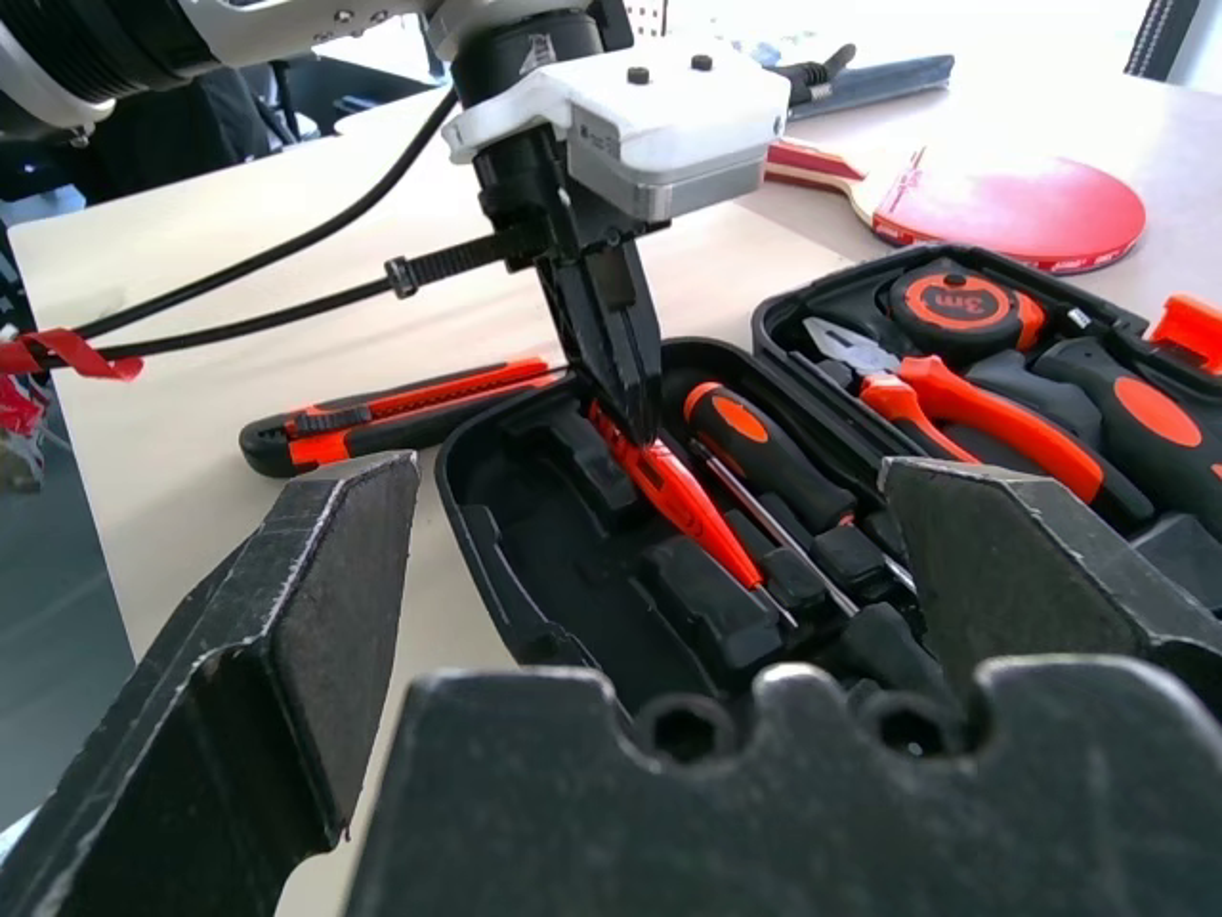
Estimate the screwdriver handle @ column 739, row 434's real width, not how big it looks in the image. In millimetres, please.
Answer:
22 millimetres
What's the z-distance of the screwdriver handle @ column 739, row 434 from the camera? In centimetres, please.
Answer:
27.2 centimetres
